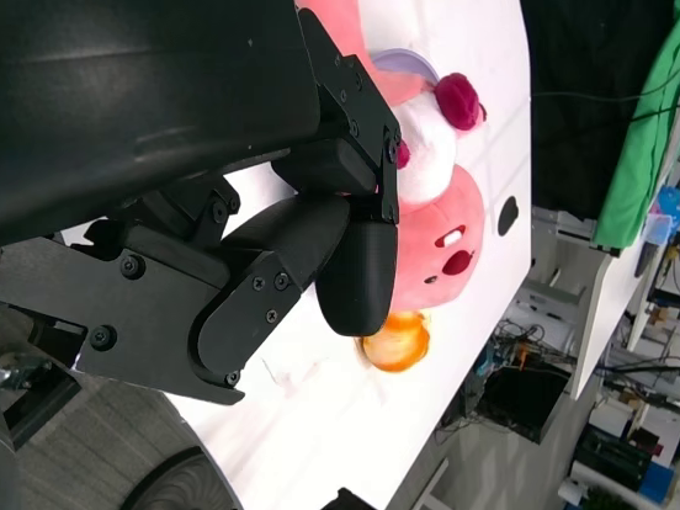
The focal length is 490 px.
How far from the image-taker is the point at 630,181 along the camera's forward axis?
3.054 feet

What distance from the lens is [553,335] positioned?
266.8cm

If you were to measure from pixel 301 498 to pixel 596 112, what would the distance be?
819 mm

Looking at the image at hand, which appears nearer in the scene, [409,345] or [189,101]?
[189,101]

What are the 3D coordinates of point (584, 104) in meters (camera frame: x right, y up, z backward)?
(0.444, 0.275, -0.898)

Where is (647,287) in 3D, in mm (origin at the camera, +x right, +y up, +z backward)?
(1709, -183, -2734)

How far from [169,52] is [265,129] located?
0.82 inches

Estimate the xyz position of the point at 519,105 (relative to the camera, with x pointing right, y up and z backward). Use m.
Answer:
(0.232, 0.194, -0.639)

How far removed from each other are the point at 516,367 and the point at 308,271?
3095mm

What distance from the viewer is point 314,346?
0.438m

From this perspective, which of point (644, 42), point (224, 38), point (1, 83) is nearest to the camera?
point (1, 83)

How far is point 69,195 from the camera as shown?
0.059 metres

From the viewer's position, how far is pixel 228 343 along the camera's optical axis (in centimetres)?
10.0

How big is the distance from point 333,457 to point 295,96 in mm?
504

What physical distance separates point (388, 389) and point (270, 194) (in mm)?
337

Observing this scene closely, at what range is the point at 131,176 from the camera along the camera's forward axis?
0.064m

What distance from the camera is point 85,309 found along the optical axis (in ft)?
0.254

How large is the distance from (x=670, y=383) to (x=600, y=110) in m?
2.026

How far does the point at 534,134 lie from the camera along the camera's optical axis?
1000 millimetres

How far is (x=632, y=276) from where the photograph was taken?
1.498 metres

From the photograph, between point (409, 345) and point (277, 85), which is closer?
point (277, 85)

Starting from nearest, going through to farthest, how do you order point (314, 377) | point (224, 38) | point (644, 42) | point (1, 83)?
point (1, 83)
point (224, 38)
point (314, 377)
point (644, 42)

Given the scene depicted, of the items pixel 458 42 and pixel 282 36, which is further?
pixel 458 42
